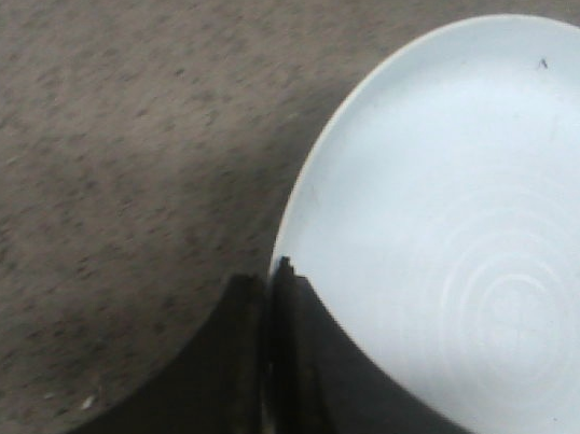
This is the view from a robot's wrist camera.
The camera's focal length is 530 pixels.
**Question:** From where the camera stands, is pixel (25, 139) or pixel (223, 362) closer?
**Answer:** pixel (223, 362)

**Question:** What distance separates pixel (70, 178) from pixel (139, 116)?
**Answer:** 0.038 m

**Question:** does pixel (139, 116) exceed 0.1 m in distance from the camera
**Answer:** yes

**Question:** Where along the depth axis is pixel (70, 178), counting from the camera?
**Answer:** 0.206 m

